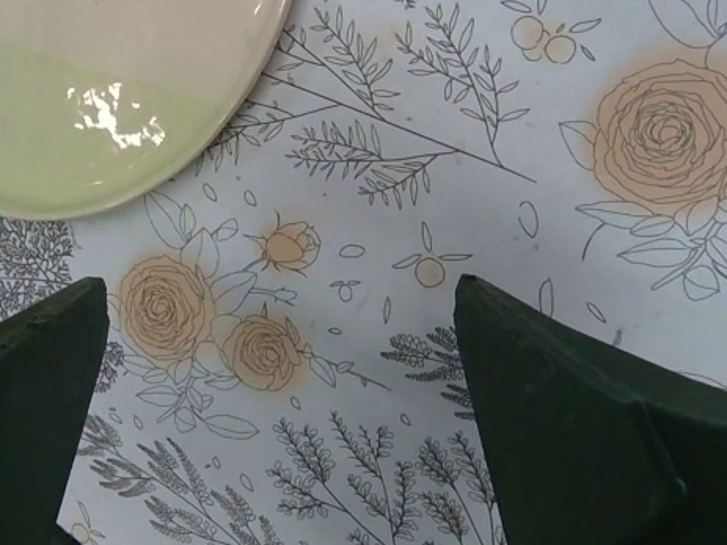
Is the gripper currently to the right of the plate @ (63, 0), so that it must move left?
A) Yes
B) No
A)

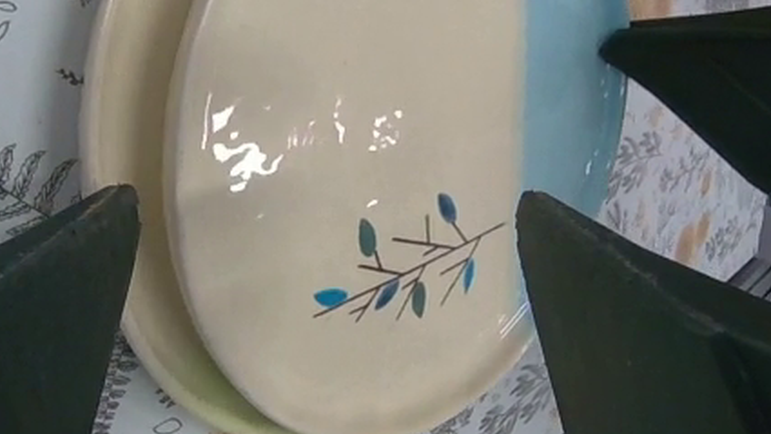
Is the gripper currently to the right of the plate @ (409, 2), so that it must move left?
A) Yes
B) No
B)

